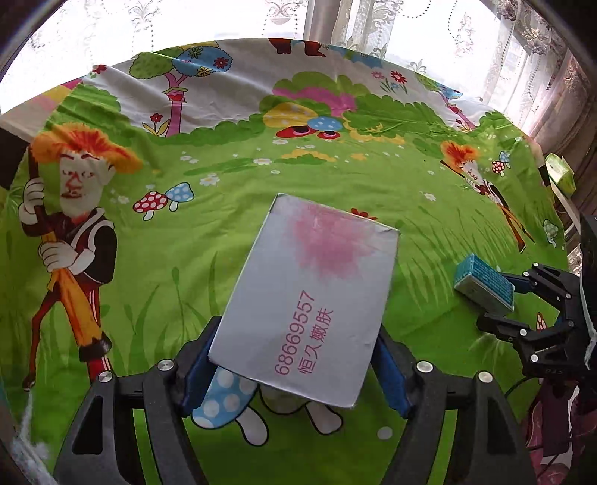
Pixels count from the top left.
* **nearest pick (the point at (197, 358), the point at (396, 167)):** the point at (197, 358)
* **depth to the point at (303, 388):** 8 centimetres
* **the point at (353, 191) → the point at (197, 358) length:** 21 centimetres
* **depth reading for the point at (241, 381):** 12 centimetres
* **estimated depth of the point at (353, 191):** 22 centimetres
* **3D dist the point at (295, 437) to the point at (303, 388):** 5 centimetres
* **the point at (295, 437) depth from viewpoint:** 10 centimetres
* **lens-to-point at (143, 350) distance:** 12 centimetres
